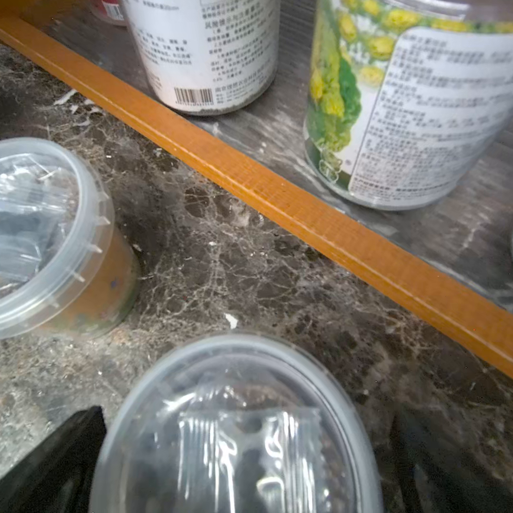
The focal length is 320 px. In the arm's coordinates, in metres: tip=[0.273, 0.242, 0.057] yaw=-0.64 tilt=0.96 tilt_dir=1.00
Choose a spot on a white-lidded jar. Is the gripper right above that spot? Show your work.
White-lidded jar: pixel (14, 254)
Going straight down, the gripper lands at: (245, 421)
Error right in the image ≈ -0.080 m
Error up in the image ≈ 0.047 m
Image right, in the arm's axes = (cos(yaw), sin(yaw)) = (cos(-0.64), sin(-0.64)) = (0.802, -0.597)
Image up, in the arm's axes = (-sin(yaw), cos(yaw)) = (0.597, 0.802)
Move = error right × image right + error up × image up = -0.080 × (0.802, -0.597) + 0.047 × (0.597, 0.802) = (-0.036, 0.085) m
New position = tip + move = (0.273, 0.242) + (-0.036, 0.085) = (0.237, 0.327) m
Distance to move = √((-0.036)² + 0.085²) = 0.092 m
Lined up (within 0.02 m)? 0.092 ≥ 0.02, so no
